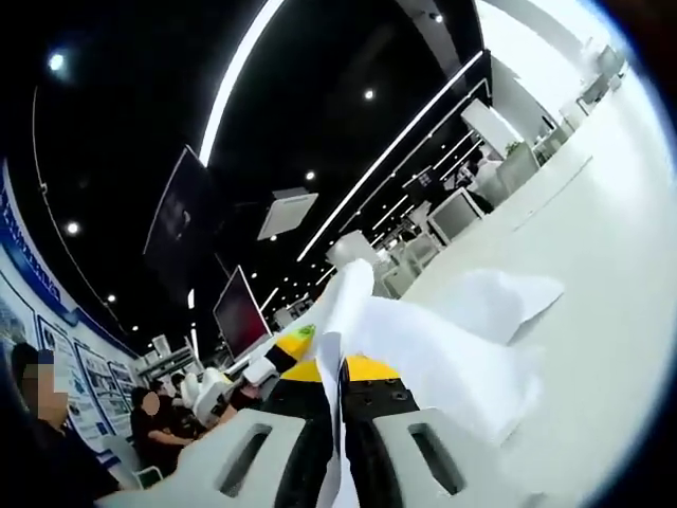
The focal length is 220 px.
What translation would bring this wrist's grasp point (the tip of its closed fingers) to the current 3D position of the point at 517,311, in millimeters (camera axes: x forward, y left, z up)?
(32, -161, 3)

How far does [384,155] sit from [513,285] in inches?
172.63

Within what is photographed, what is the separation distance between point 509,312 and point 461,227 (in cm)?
180.1

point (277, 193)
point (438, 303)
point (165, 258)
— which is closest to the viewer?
point (438, 303)

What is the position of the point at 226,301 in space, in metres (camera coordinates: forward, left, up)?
(0.714, 0.400, -0.155)

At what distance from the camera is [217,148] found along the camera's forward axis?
1996 mm

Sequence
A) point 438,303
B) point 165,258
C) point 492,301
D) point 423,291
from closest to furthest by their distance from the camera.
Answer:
point 492,301
point 438,303
point 423,291
point 165,258

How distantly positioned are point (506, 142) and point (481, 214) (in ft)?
14.07

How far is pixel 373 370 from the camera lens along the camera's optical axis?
91 millimetres

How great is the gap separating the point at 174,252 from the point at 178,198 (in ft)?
0.72

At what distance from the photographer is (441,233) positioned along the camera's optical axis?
1789 mm

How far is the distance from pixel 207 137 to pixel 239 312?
166.0 cm

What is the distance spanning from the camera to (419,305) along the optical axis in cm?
49.0

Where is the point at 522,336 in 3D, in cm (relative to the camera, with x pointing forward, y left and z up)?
(12.8, -15.0, -6.4)

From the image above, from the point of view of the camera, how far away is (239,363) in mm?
467

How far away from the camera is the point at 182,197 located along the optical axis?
2.084ft

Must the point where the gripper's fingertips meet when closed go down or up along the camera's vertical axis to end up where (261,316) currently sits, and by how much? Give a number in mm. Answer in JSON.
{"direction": "down", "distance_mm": 112}

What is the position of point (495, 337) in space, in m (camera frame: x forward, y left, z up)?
(0.159, -0.145, -0.073)

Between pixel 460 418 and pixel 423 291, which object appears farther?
pixel 423 291

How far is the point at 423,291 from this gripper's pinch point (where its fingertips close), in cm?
51.1

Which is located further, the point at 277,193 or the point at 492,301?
the point at 277,193

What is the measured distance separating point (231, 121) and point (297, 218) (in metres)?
2.21

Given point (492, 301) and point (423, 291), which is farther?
point (423, 291)

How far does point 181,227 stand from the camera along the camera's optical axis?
66.8 cm

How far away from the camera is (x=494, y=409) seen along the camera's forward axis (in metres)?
0.09

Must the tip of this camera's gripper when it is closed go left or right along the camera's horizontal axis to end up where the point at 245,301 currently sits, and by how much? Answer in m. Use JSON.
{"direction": "left", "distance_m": 0.293}

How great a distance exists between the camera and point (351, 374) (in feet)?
0.29
